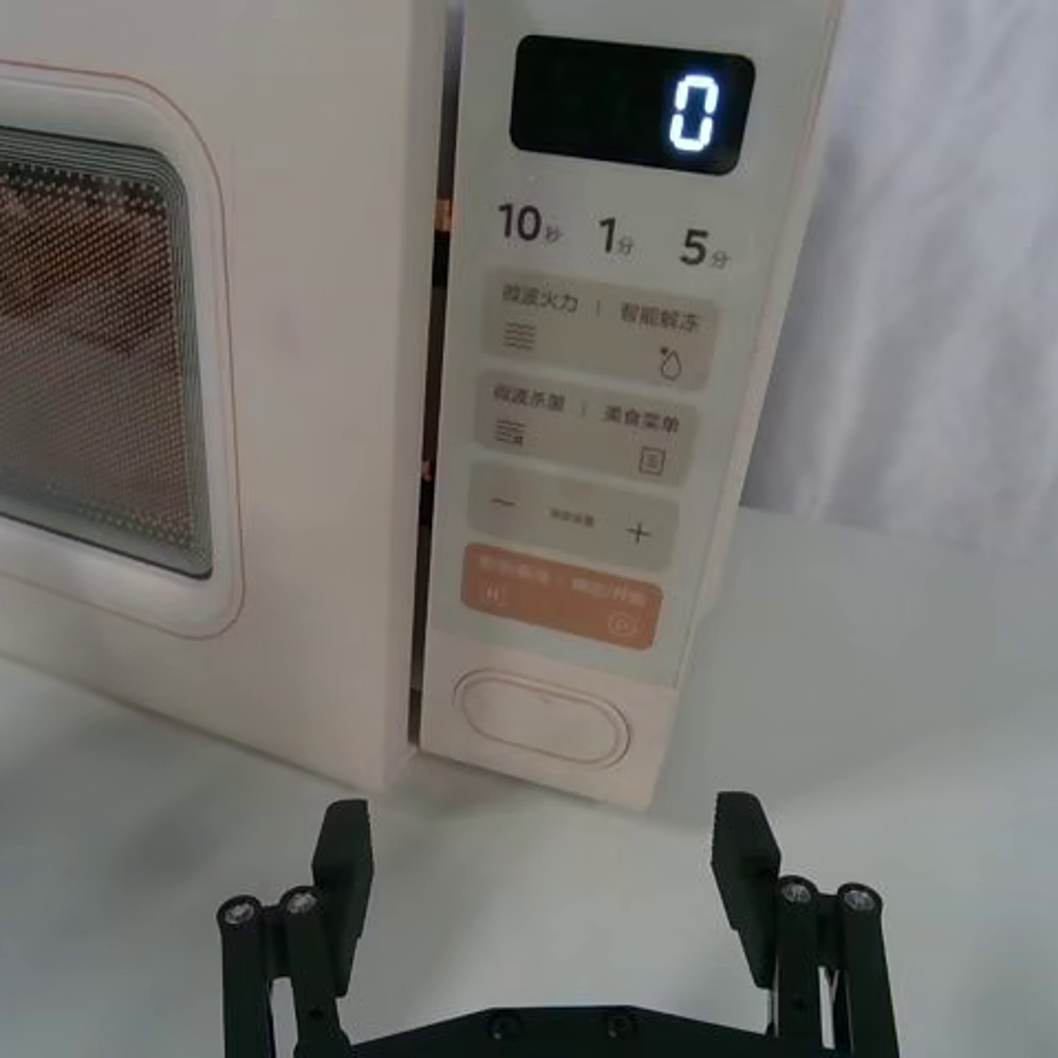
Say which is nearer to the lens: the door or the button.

the door

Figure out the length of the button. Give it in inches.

~2.3 in

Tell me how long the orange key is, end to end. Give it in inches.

~2.3 in

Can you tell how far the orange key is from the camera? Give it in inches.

~10.0 in

